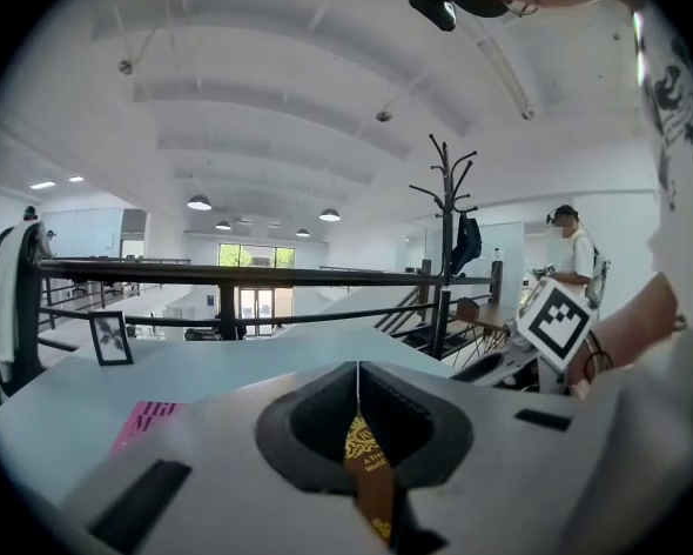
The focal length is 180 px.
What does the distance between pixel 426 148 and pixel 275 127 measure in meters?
3.148

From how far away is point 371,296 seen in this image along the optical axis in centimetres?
276.2

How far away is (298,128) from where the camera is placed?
2.780 metres

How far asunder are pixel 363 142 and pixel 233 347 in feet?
13.501

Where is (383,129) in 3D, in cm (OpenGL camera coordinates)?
(67.9, 281.9, -272.5)

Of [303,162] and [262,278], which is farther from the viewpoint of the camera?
[303,162]

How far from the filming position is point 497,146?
1927 mm

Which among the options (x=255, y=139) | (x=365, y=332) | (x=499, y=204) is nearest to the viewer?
(x=365, y=332)

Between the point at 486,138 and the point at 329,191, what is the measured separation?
13.939ft

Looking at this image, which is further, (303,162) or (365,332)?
(303,162)

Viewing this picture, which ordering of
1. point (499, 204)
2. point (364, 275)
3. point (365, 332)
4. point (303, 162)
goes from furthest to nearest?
point (303, 162) > point (499, 204) > point (364, 275) > point (365, 332)

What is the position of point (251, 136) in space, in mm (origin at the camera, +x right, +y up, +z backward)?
(-1997, 2890, -2841)

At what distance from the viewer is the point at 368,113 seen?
7.774ft

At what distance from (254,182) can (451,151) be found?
5.014 metres

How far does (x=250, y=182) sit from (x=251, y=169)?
583 millimetres

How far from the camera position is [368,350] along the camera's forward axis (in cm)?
61.6

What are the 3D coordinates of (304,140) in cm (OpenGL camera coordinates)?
(-90.7, 287.3, -311.3)

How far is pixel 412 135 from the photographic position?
274.3 cm

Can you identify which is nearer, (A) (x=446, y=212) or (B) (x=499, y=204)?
(A) (x=446, y=212)

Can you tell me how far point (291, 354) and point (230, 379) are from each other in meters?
0.213

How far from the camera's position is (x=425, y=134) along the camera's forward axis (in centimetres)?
261.6

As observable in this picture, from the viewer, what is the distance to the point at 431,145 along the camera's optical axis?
9.464 feet

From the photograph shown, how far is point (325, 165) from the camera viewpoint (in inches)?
154.66
